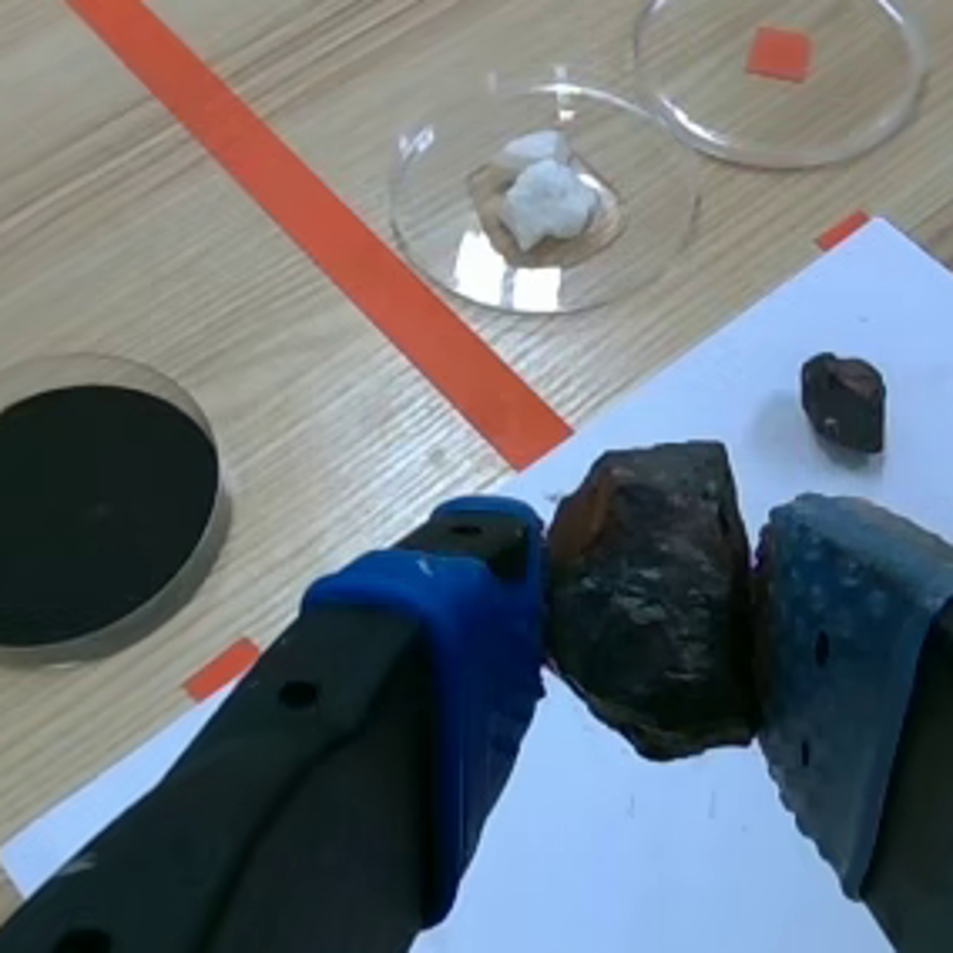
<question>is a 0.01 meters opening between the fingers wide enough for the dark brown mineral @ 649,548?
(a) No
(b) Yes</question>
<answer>a</answer>
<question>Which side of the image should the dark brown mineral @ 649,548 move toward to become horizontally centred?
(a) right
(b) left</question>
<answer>b</answer>
